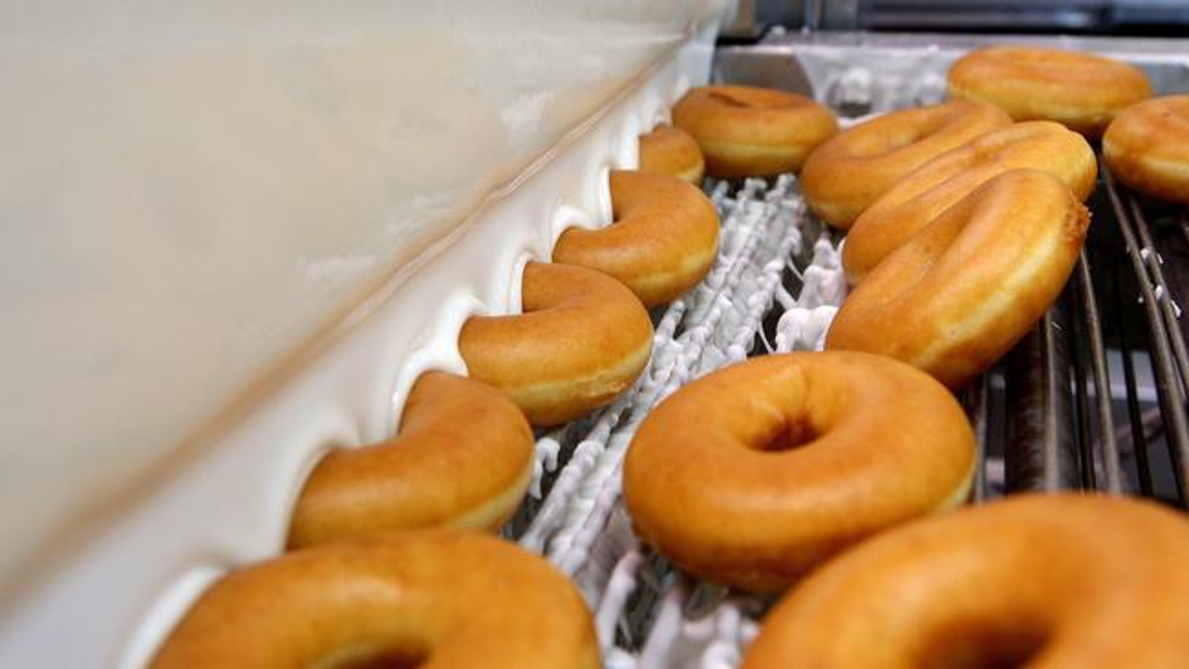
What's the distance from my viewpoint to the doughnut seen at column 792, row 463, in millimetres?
That's 433 millimetres.
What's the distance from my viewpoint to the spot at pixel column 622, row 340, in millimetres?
That's 522 millimetres.
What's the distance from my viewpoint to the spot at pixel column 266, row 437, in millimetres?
That's 443 millimetres.
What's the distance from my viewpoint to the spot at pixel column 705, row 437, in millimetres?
That's 451 millimetres.
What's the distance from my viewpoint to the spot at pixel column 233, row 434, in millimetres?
That's 433 millimetres.
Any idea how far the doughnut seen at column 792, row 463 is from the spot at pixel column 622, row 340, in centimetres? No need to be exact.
~10 centimetres
